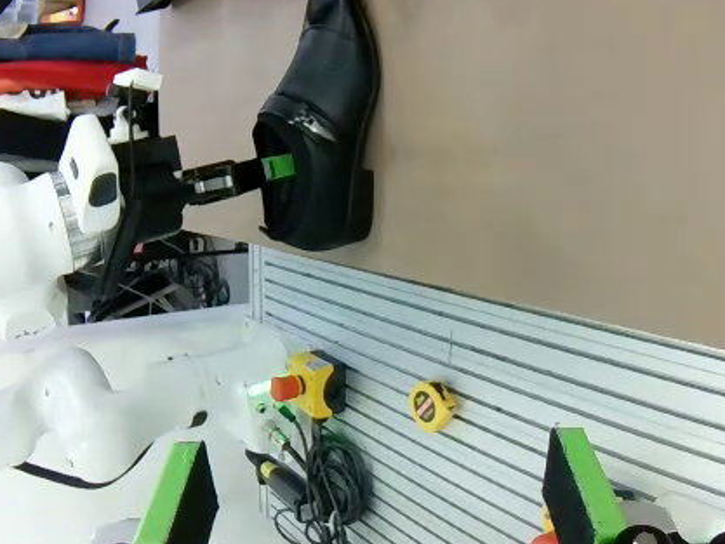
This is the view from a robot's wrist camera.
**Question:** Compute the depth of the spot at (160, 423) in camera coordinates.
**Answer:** 899 mm.

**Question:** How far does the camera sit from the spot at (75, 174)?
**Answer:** 467 mm.

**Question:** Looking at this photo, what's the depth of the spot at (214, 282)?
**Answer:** 3375 mm.

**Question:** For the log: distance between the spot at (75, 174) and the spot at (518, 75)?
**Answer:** 354 mm.

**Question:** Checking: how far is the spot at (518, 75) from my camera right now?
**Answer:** 447 mm.

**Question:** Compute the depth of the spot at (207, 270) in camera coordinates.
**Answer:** 3434 mm.

